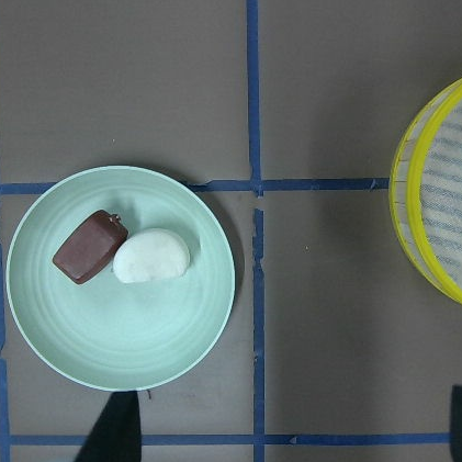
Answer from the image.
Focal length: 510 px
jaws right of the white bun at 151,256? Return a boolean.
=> true
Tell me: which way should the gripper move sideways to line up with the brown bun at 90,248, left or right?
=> left
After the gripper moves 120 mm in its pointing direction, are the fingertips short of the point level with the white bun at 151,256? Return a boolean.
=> true
